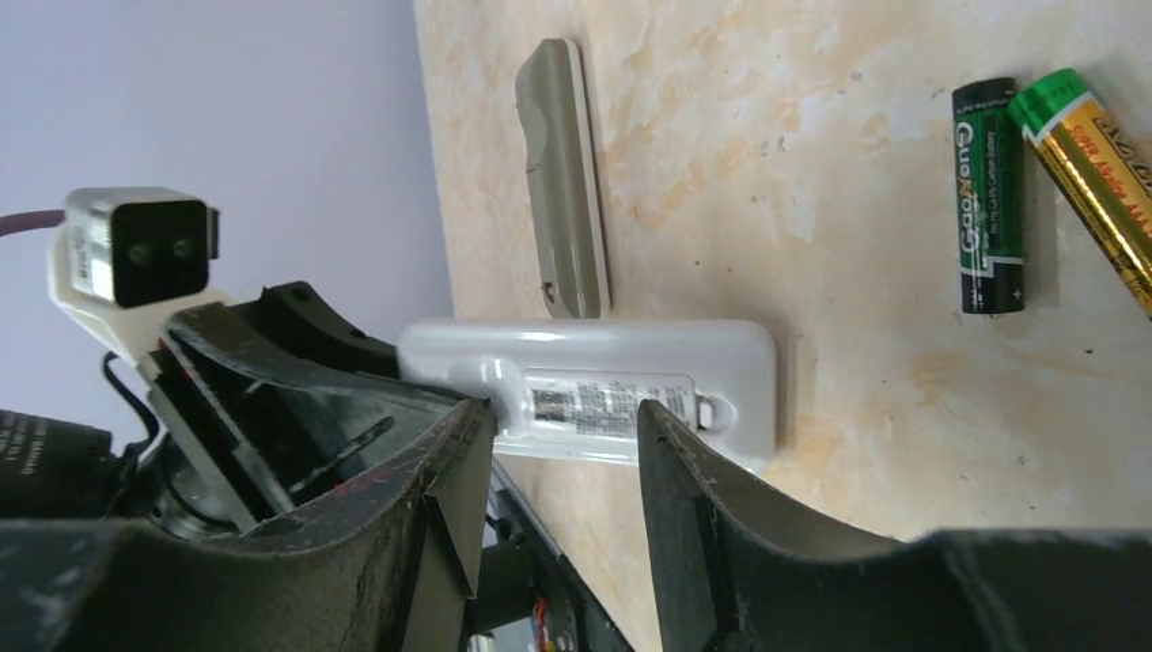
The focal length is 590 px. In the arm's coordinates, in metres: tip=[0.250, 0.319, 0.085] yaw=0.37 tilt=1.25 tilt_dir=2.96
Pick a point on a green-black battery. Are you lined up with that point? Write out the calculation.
Green-black battery: at (989, 197)
Spot straight below the gripper: (746, 377)
Offset right in the image ≈ 0.052 m
Offset up in the image ≈ 0.057 m
Image right, in the arm's axes = (cos(yaw), sin(yaw)) = (cos(0.37), sin(0.37)) = (0.932, 0.362)
Image up, in the arm's axes = (-sin(yaw), cos(yaw)) = (-0.362, 0.932)
Move = offset right * image right + offset up * image up = 0.052 * (0.932, 0.362) + 0.057 * (-0.362, 0.932) = (0.028, 0.072) m
Goal = tip + move = (0.250, 0.319) + (0.028, 0.072) = (0.278, 0.391) m
Length of the move = sqrt(0.028^2 + 0.072^2) = 0.077 m
Lined up (within 0.02 m)? 0.077 >= 0.02, so no
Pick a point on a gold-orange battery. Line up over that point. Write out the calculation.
Gold-orange battery: at (1103, 170)
Spot straight below the gripper: (746, 377)
Offset right in the image ≈ 0.069 m
Offset up in the image ≈ 0.063 m
Image right, in the arm's axes = (cos(yaw), sin(yaw)) = (cos(0.37), sin(0.37)) = (0.932, 0.362)
Image up, in the arm's axes = (-sin(yaw), cos(yaw)) = (-0.362, 0.932)
Move = offset right * image right + offset up * image up = 0.069 * (0.932, 0.362) + 0.063 * (-0.362, 0.932) = (0.042, 0.084) m
Goal = tip + move = (0.250, 0.319) + (0.042, 0.084) = (0.292, 0.403) m
Length of the move = sqrt(0.042^2 + 0.084^2) = 0.094 m
Lined up to begin with (within 0.02 m)? 0.094 >= 0.02, so no
